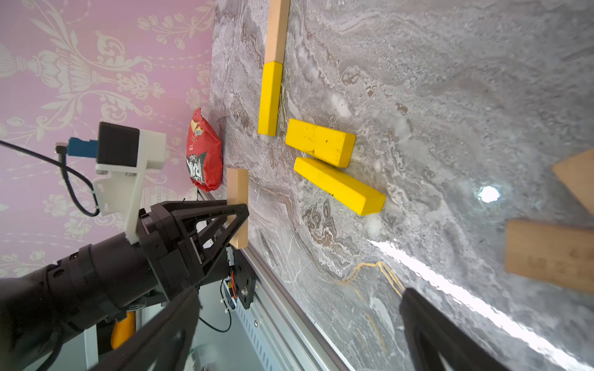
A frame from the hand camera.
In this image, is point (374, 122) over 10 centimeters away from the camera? yes
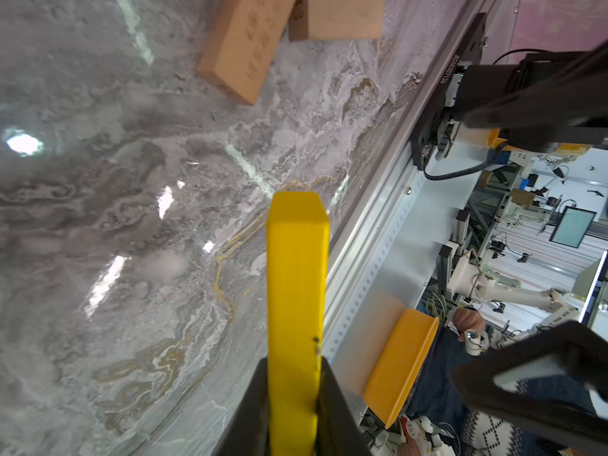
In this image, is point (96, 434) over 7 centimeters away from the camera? yes
